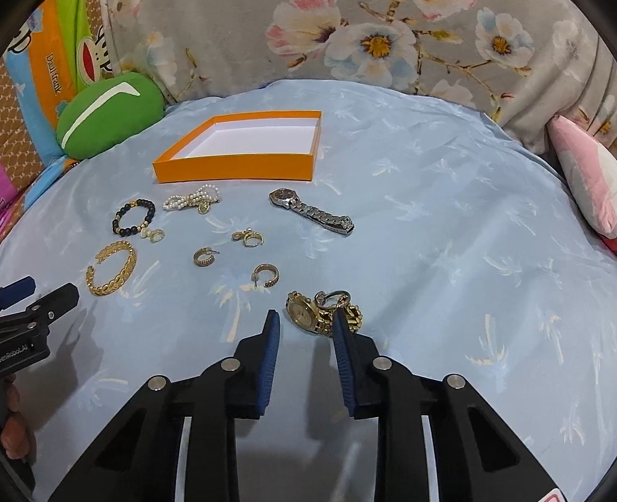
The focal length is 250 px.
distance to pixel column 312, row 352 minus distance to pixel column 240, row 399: 0.070 meters
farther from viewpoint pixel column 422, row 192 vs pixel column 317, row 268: Pixel column 422, row 192
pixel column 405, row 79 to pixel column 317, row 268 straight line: 0.564 meters
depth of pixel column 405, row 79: 0.460 meters
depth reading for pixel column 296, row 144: 0.342 meters
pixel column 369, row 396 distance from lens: 0.066 meters
